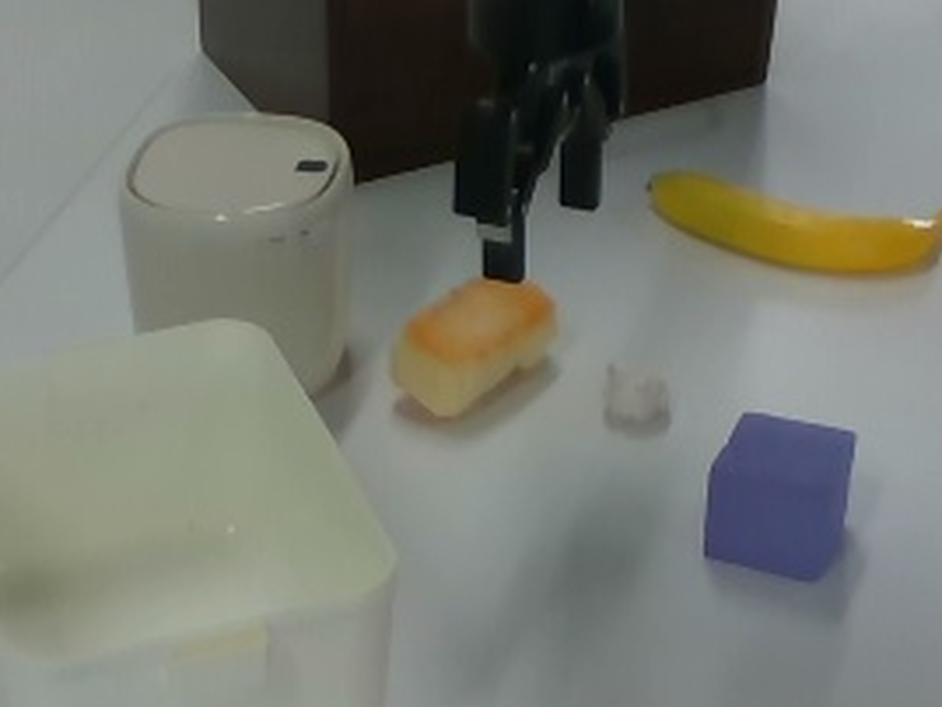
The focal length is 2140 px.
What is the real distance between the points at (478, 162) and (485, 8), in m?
0.07
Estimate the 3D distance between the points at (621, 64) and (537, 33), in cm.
11.3
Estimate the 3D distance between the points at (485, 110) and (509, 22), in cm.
4.4
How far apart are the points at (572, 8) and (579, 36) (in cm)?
1.5
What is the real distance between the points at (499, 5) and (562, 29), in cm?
3.2
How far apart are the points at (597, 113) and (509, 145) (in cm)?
9.2
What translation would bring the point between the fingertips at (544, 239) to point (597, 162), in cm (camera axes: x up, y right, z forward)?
4.2, 2.9, 1.0
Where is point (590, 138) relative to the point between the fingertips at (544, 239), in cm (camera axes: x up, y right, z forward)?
5.4, 2.5, 0.6
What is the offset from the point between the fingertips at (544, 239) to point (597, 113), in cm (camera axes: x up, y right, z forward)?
6.2, 2.3, -2.6
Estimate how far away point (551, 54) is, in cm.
102.4
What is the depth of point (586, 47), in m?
1.02
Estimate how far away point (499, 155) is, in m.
1.02
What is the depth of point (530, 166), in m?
1.05
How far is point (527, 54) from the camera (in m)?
1.03
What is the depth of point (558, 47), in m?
1.02
